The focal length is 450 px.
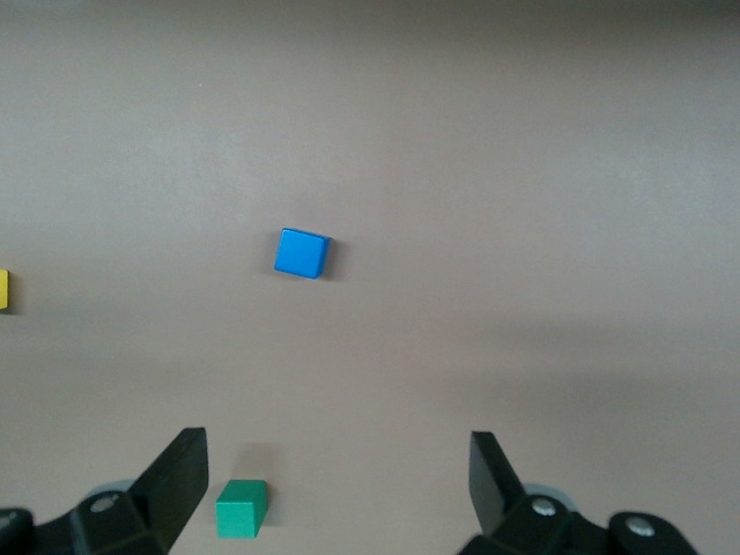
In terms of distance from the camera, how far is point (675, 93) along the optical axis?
516 mm

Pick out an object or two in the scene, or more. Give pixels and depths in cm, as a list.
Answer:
- blue block (302, 253): 50.9 cm

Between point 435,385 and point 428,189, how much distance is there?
247 mm

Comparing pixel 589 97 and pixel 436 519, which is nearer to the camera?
pixel 589 97

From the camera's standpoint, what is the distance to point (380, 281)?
55.8 cm

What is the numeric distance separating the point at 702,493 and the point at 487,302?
37.8 centimetres

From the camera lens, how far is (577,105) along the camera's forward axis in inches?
20.57

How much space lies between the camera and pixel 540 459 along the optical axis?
57.8 centimetres

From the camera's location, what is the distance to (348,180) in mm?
544

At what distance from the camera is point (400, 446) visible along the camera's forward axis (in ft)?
1.913

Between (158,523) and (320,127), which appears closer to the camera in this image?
(158,523)

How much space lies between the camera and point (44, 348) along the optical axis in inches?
23.06

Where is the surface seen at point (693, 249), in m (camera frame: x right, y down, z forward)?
(0.388, -0.037, 0.537)

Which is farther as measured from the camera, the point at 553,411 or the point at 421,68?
the point at 553,411

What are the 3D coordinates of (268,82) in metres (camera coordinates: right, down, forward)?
(-0.125, -0.236, 0.533)

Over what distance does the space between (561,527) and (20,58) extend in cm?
72.3

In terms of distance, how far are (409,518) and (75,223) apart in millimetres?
580

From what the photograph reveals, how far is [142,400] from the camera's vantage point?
589 mm
